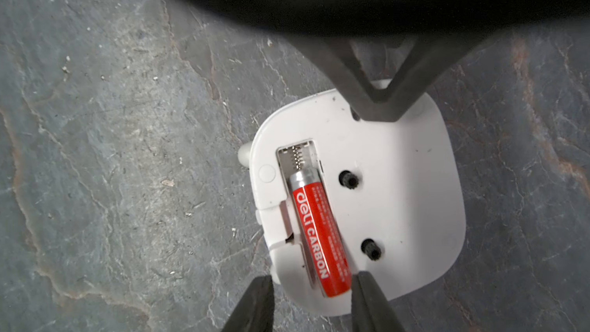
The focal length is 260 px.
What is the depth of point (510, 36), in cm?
16.0
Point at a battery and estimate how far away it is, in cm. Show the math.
Pixel: (319, 226)
Edge pixels: (304, 235), (337, 226)
Size in the image = sqrt((337 - 304)^2 + (235 - 226)^2) = 34 px
Real size ≈ 1.4 cm
Distance from the camera = focal length * real size / size in the image = 260 * 1.4 / 34 = 10.7 cm
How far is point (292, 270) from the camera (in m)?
0.11
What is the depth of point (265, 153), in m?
0.11
